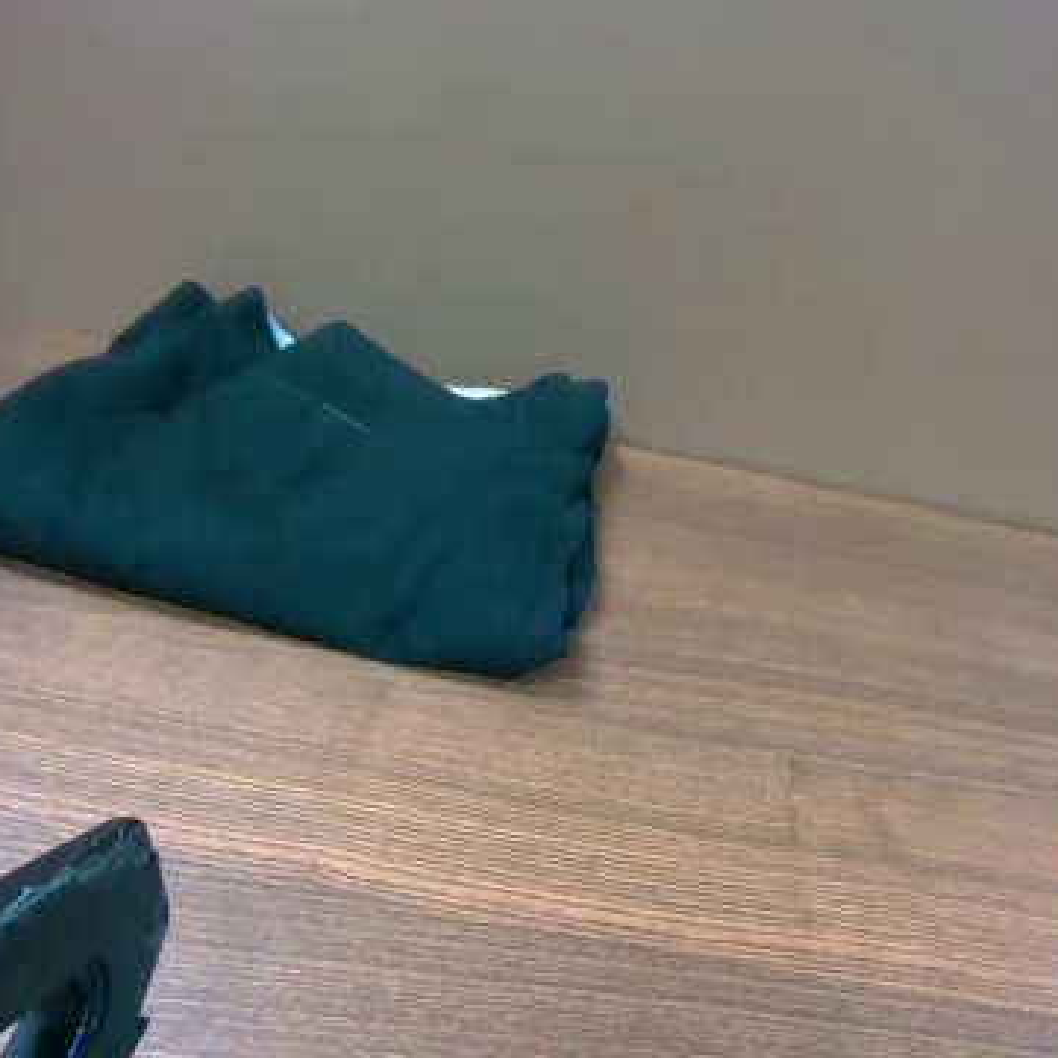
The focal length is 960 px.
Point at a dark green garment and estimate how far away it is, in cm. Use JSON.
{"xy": [271, 486], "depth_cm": 43.1}
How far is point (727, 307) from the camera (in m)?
0.587
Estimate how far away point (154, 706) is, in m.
0.344
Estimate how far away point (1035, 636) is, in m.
0.531
